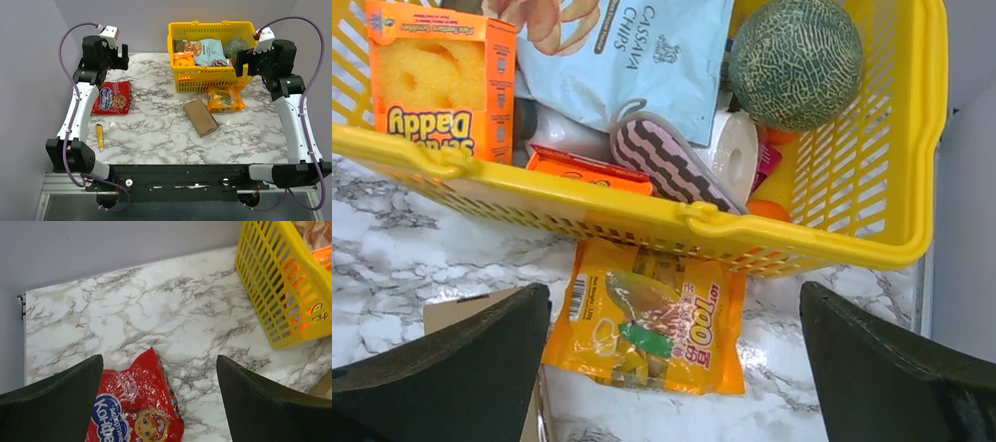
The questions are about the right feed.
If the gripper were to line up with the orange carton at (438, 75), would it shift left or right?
left
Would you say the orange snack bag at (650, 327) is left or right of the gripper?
left
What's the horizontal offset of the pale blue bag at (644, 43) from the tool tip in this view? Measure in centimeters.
left 3.4 centimeters
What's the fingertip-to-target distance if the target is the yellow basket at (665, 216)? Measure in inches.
approximately 4.9 inches
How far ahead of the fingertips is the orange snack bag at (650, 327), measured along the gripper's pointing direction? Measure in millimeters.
approximately 115 millimeters
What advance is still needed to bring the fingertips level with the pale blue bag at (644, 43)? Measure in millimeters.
approximately 316 millimeters
